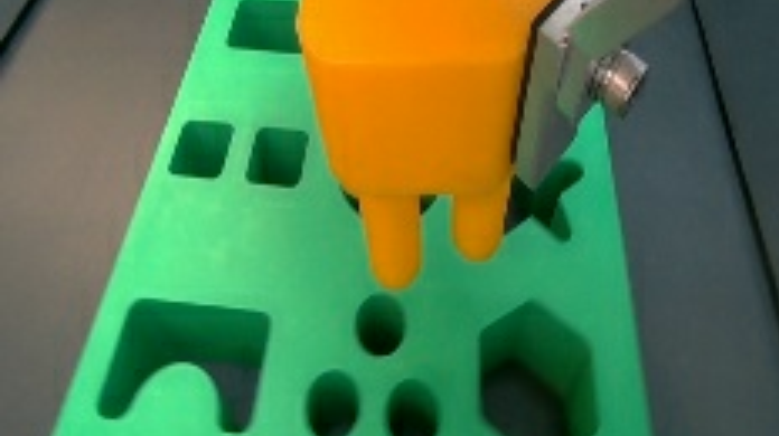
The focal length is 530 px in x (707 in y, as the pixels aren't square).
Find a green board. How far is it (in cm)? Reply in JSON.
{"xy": [246, 367], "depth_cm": 25.9}
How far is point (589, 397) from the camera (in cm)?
22.1
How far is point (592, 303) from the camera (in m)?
0.231
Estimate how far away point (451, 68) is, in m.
0.105
